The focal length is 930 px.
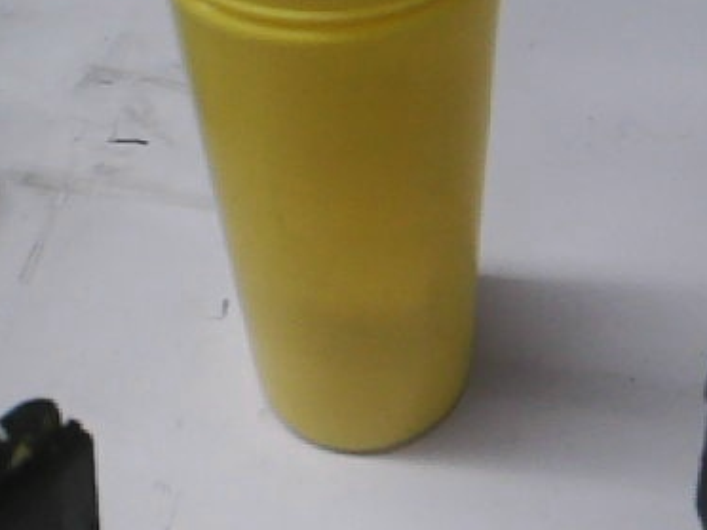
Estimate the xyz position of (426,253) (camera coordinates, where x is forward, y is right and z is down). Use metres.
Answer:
(0.203, 0.016, -0.002)

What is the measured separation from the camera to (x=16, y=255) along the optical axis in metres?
0.309

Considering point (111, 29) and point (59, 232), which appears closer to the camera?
point (59, 232)

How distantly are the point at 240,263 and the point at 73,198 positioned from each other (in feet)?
0.435

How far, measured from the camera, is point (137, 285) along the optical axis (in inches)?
11.76

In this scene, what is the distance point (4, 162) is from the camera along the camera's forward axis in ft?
1.108

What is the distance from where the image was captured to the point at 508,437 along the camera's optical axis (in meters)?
0.257

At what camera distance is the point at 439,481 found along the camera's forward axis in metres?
0.251

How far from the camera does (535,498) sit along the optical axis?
0.246 meters

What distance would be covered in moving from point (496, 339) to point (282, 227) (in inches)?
4.26

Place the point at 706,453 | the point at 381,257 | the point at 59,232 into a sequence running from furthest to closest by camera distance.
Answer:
1. the point at 59,232
2. the point at 381,257
3. the point at 706,453

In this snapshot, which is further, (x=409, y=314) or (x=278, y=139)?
(x=409, y=314)

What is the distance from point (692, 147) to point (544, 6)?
0.094m

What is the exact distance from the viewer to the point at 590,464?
0.251 meters

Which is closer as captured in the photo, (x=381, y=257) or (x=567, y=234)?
(x=381, y=257)

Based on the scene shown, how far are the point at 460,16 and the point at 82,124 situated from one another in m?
0.225

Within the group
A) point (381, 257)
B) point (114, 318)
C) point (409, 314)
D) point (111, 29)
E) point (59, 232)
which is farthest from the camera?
point (111, 29)

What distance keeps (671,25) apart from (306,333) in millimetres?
230

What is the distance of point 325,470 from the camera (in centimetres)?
25.5

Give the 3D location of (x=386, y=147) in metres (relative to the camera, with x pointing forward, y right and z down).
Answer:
(0.172, 0.006, -0.022)

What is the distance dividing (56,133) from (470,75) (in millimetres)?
218

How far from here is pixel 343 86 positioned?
0.519 ft

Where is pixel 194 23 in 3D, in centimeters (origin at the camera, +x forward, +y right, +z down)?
(15.9, -2.7, -4.1)
